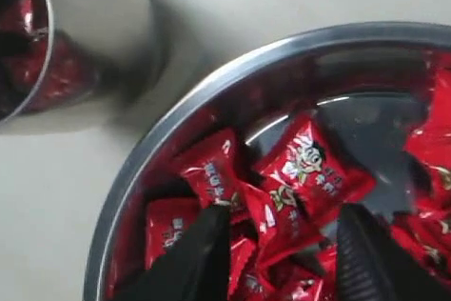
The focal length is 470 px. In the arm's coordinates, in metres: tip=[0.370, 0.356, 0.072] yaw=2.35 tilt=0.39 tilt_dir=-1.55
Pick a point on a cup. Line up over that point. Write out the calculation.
Cup: pixel (88, 19)
Where the gripper would land: (329, 180)
Offset right in the picture ≈ -0.074 m
Offset up in the picture ≈ 0.058 m
Picture right, in the arm's axes = (cos(yaw), sin(yaw)) = (cos(2.35), sin(2.35)) = (-0.703, 0.711)
Picture up, in the arm's axes = (-sin(yaw), cos(yaw)) = (-0.711, -0.703)
Move = offset right × picture right + offset up × picture up = -0.074 × (-0.703, 0.711) + 0.058 × (-0.711, -0.703) = (0.011, -0.093) m
New position = tip + move = (0.370, 0.356) + (0.011, -0.093) = (0.381, 0.263) m
Distance to move = √(0.011² + (-0.093)²) = 0.094 m
Already lined up (within 0.02 m)? 0.094 ≥ 0.02, so no
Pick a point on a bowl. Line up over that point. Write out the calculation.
Bowl: pixel (137, 179)
Where the gripper would land: (329, 180)
Offset right in the picture ≈ -0.070 m
Offset up in the picture ≈ 0.000 m
Picture right, in the arm's axes = (cos(yaw), sin(yaw)) = (cos(2.35), sin(2.35)) = (-0.703, 0.711)
Picture up, in the arm's axes = (-sin(yaw), cos(yaw)) = (-0.711, -0.703)
Move = offset right × picture right + offset up × picture up = -0.070 × (-0.703, 0.711) + 0.000 × (-0.711, -0.703) = (0.049, -0.050) m
New position = tip + move = (0.370, 0.356) + (0.049, -0.050) = (0.419, 0.306) m
Distance to move = √(0.049² + (-0.050)²) = 0.070 m
Already lined up (within 0.02 m)? 0.070 ≥ 0.02, so no
